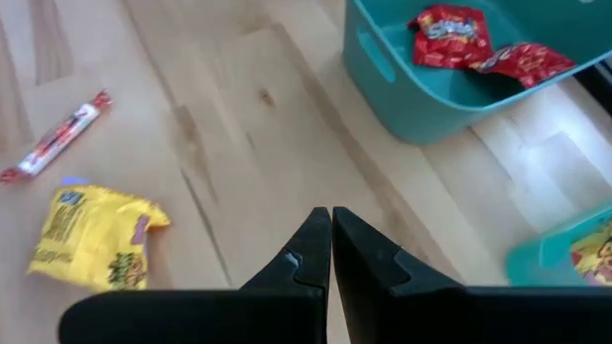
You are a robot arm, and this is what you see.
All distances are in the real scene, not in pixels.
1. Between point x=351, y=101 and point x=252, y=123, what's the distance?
roughly 0.085 m
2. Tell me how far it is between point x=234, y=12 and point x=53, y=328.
roughly 0.278 m
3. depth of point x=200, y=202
roughly 0.232 m
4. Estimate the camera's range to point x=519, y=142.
roughly 0.272 m
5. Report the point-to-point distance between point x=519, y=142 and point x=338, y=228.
roughly 0.255 m
